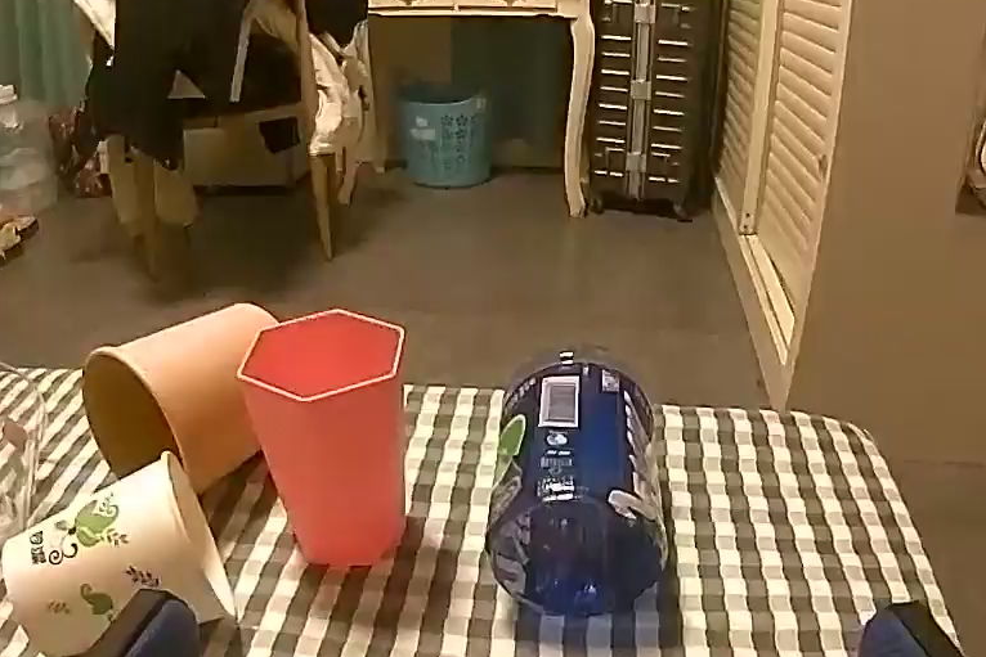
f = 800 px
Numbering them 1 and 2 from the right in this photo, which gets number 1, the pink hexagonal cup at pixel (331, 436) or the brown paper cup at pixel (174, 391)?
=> the pink hexagonal cup
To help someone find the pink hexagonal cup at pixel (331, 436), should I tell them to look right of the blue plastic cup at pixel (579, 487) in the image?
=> no
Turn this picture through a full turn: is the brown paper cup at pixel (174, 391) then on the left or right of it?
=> left
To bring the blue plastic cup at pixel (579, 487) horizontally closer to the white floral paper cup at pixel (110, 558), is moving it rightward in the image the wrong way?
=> yes
